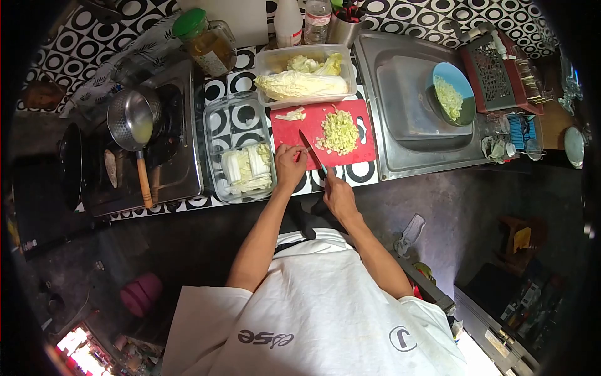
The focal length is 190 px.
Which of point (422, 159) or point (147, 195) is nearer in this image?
point (147, 195)

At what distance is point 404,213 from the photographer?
140.5 centimetres

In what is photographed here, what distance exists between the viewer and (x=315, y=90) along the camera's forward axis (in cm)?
40.1

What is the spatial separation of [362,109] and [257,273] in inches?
19.90

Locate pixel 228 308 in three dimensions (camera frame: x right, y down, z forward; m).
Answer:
(-0.112, 0.183, 0.240)

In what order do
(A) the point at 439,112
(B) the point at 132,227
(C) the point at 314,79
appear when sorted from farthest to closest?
(B) the point at 132,227, (A) the point at 439,112, (C) the point at 314,79

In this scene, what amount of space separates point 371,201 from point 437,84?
3.455 feet

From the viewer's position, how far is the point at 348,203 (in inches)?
17.41

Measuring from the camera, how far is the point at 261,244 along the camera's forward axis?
1.227 ft

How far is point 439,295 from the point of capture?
73.0cm

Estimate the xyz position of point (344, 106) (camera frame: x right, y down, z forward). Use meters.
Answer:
(0.120, -0.232, 0.497)

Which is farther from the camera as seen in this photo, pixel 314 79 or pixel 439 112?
pixel 439 112

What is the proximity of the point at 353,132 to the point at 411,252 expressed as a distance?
4.694ft

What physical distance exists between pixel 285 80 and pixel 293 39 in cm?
17.3

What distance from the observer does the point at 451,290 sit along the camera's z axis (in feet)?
4.849

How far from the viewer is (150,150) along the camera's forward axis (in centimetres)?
38.0

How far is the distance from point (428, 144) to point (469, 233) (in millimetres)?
1684

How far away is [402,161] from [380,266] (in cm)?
32.8

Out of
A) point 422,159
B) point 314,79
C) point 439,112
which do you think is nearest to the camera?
point 314,79

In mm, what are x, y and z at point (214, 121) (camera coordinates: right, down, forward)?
(-251, -193, 491)

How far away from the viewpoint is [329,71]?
0.460 meters

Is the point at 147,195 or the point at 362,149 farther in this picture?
the point at 362,149

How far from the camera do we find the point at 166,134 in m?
0.403
